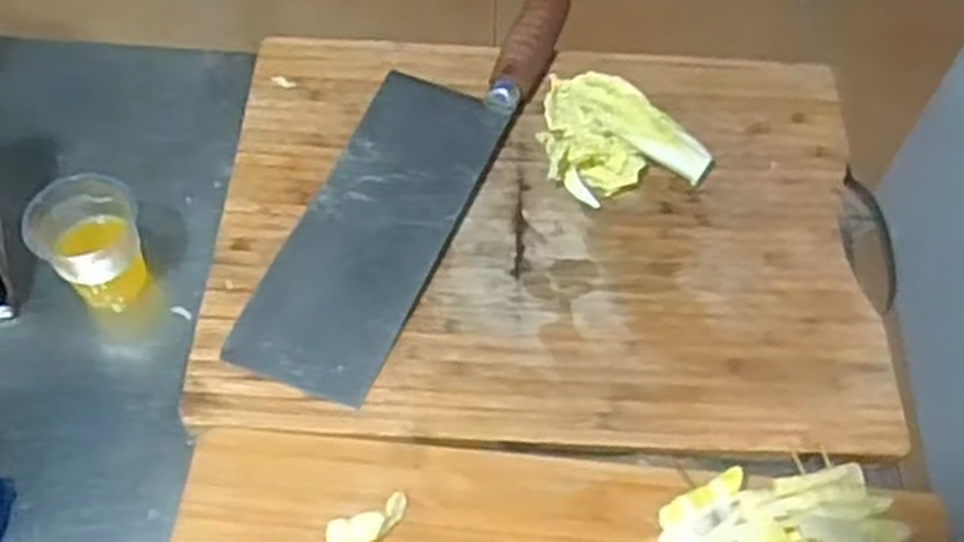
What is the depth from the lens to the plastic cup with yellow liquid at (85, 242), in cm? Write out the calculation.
Edges: (90, 172), (91, 307)
Real size parallel to the image plane ≈ 7.9 cm
Size in pixels = √((91 - 90)² + (307 - 172)²) = 135 px
Focal length ≈ 980 px
Depth = focal length · real size / size in pixels = 980 · 7.9 / 135 = 57.3 cm
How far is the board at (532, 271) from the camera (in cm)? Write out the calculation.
Edges: (192, 335), (895, 371)
Real size parallel to the image plane ≈ 42.9 cm
Size in pixels = √((895 - 192)² + (371 - 335)²) = 704 px
Depth = focal length · real size / size in pixels = 980 · 42.9 / 704 = 59.7 cm
